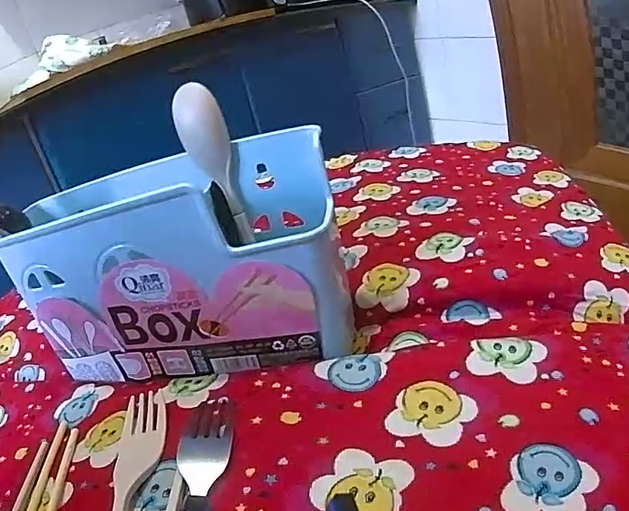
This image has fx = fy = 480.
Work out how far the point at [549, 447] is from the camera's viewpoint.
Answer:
6.3 in
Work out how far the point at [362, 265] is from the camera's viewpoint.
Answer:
12.2 in
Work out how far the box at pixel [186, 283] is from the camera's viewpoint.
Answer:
8.8 in
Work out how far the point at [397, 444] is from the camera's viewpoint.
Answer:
7.1 in
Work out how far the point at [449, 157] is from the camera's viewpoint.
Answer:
18.6 in
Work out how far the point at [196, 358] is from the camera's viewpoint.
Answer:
9.7 in
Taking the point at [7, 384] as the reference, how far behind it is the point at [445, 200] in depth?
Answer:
3.4 in
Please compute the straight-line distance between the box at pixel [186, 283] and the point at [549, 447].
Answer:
7.0 in
